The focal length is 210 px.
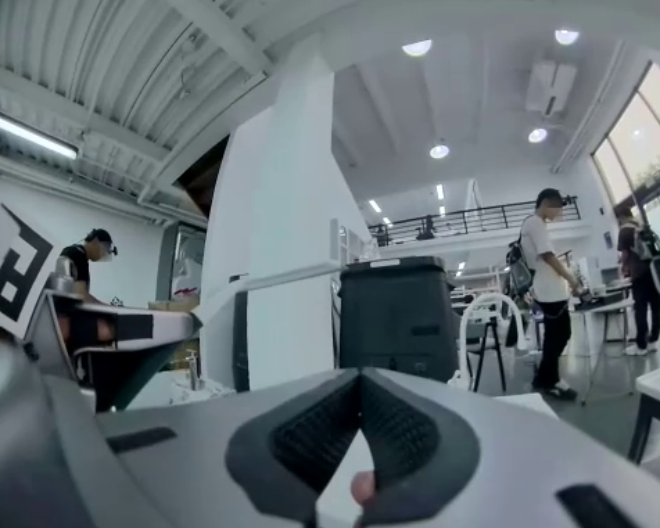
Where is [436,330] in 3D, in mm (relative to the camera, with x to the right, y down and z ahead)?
(433, 280, 773)

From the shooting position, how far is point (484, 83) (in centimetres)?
271.8

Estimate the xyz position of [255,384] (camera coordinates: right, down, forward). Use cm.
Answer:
(-26.5, 41.2, 66.1)

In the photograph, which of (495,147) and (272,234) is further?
(495,147)

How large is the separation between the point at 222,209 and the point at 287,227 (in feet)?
3.163

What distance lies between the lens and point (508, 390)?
1218 mm

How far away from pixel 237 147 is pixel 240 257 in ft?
2.894

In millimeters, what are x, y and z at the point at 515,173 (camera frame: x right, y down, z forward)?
(4905, -2483, 4050)

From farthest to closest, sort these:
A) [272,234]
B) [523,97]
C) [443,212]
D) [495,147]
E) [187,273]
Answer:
1. [443,212]
2. [495,147]
3. [523,97]
4. [187,273]
5. [272,234]

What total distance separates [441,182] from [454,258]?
2.222 metres

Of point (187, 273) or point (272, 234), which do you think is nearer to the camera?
point (272, 234)

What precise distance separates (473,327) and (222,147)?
2781 millimetres

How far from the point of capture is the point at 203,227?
6.736 ft

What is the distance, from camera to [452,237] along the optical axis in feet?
16.292

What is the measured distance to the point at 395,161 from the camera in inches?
210.80

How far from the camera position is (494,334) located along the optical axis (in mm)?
1293

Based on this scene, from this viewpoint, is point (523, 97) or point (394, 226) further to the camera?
point (394, 226)

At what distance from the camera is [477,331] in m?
1.324

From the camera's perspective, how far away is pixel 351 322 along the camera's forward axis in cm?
94.5

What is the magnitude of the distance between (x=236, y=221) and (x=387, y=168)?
17.613 feet

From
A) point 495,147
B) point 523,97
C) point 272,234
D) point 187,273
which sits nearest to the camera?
point 272,234

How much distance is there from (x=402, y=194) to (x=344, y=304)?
5734mm

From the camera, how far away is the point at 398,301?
858mm
